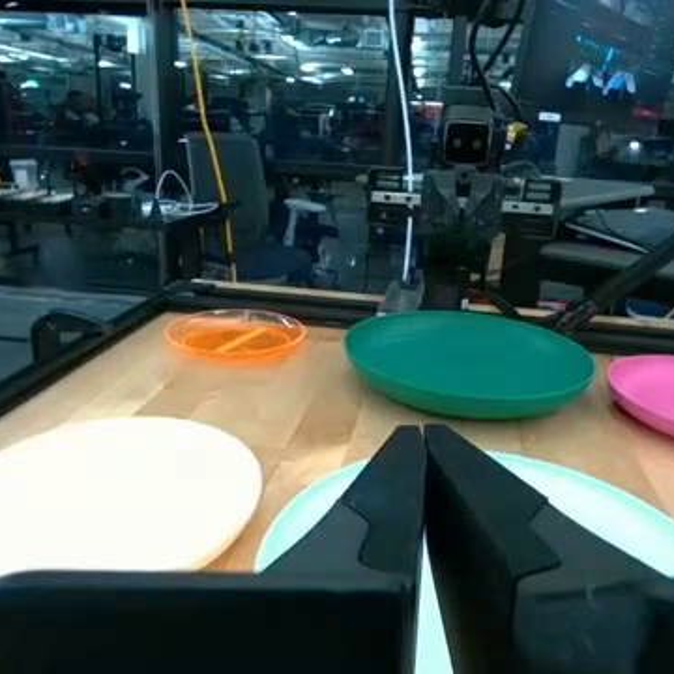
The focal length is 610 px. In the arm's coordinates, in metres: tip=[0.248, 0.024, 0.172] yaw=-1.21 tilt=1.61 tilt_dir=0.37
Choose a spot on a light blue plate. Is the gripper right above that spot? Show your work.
Light blue plate: pixel (607, 512)
Spot straight below the gripper: below the image
Offset right in the image ≈ 0.171 m
Offset up in the image ≈ 0.264 m
Image right, in the arm's axes = (cos(yaw), sin(yaw)) = (cos(-1.21), sin(-1.21)) = (0.353, -0.936)
Image up, in the arm's axes = (-sin(yaw), cos(yaw)) = (0.936, 0.353)
Move = offset right * image right + offset up * image up = 0.171 * (0.353, -0.936) + 0.264 * (0.936, 0.353) = (0.307, -0.067) m
New position = tip + move = (0.248, 0.024) + (0.307, -0.067) = (0.555, -0.043) m
Length of the move = sqrt(0.307^2 + (-0.067)^2) = 0.314 m
Lined up (within 0.02 m)? 0.314 >= 0.02, so no
